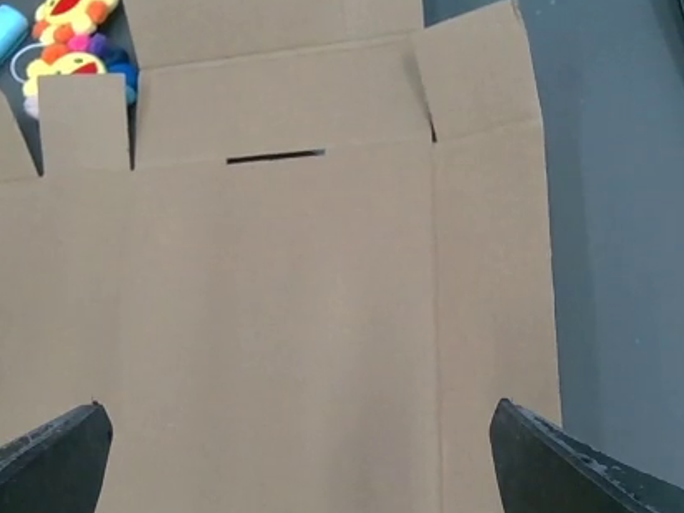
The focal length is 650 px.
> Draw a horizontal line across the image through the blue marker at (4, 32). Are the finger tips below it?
Yes.
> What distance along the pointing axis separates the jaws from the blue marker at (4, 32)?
35.6 centimeters.
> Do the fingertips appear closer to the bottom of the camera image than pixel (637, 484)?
No.
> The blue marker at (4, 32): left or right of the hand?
Left.
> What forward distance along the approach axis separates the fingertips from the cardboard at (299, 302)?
16.1 centimeters.
